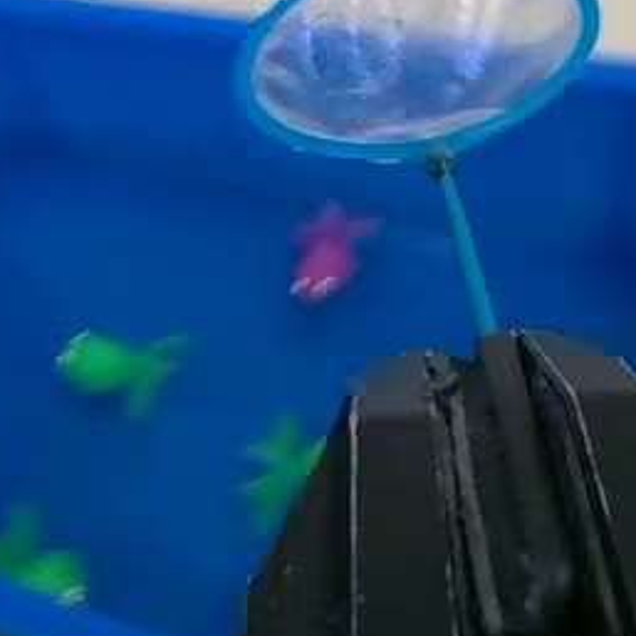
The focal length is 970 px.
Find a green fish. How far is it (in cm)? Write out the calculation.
Pixel: (95, 362)
Edge pixels: (77, 336), (166, 379)
Apparent span = √((166 − 77)² + (379 − 336)²) = 99 px
True span ≈ 3.1 cm
Distance = focal length × true span / apparent span = 970 × 3.1 / 99 = 30.4 cm
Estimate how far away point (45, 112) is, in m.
0.34
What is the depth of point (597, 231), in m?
0.30
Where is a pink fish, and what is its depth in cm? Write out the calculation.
Pixel: (332, 233)
Edge pixels: (302, 300), (345, 214)
Apparent span = √((345 − 302)² + (300 − 214)²) = 96 px
True span ≈ 3.3 cm
Distance = focal length × true span / apparent span = 970 × 3.3 / 96 = 33.3 cm
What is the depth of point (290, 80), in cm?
20.0
